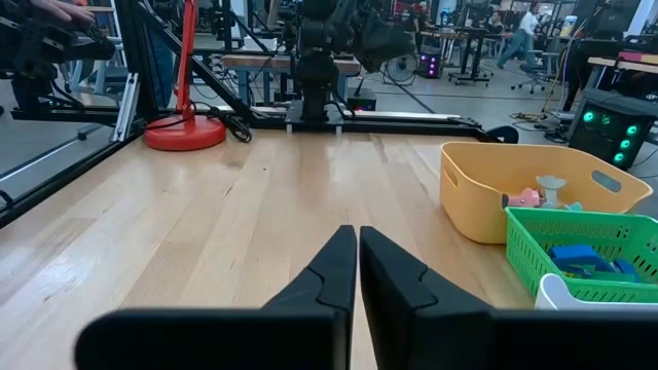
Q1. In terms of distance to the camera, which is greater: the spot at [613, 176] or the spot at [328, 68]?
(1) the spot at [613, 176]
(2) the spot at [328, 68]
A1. 2

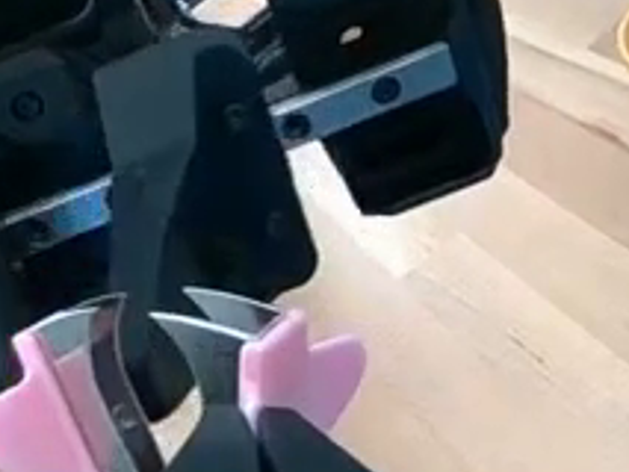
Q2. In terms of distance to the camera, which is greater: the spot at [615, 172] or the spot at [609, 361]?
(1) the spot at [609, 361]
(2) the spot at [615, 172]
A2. 2

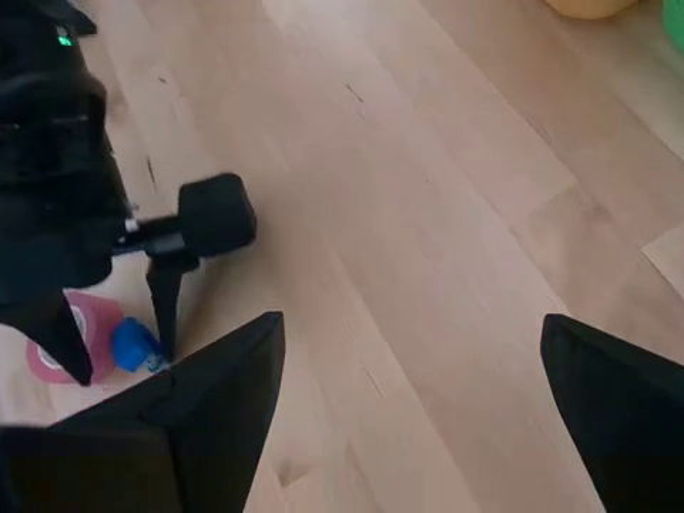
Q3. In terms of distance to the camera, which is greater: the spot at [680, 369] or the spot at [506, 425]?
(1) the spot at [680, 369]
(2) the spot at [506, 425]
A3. 2

